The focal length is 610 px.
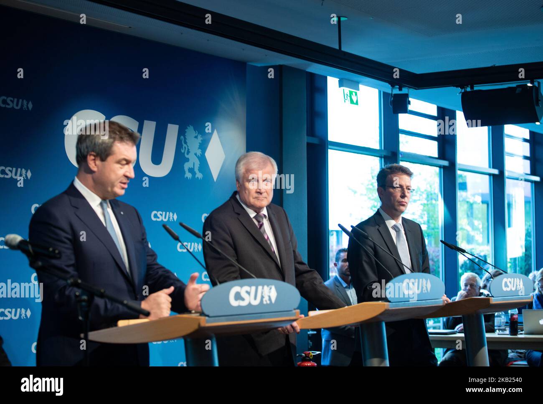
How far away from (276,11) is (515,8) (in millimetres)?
1998

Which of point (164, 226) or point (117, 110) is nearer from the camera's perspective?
point (164, 226)

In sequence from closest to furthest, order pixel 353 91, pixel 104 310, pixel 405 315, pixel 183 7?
pixel 104 310 < pixel 405 315 < pixel 183 7 < pixel 353 91

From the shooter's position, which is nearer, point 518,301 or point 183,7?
point 518,301

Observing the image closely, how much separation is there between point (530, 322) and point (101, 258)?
408 centimetres

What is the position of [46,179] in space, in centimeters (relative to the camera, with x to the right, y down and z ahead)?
(-169, -17, 458)

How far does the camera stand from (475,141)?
10148mm

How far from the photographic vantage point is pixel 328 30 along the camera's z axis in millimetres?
5730

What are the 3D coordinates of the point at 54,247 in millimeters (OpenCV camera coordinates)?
(-764, 159, 2145)

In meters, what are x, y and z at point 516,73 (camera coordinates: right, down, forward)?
(2.35, -1.23, 5.85)

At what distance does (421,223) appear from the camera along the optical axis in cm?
906

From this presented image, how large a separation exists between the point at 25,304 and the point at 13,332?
21 centimetres

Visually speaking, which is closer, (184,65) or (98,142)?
(98,142)

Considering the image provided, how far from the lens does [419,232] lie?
3668 mm

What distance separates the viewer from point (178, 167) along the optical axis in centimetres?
544

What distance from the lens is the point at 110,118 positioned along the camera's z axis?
196 inches

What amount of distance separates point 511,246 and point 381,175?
821 cm

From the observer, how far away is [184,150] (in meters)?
5.47

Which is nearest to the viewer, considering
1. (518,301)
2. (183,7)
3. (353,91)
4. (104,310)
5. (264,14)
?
(104,310)

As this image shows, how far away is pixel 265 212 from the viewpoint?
299 cm

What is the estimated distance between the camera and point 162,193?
5.30 meters

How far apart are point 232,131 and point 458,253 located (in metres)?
5.21

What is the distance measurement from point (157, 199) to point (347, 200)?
3081 mm
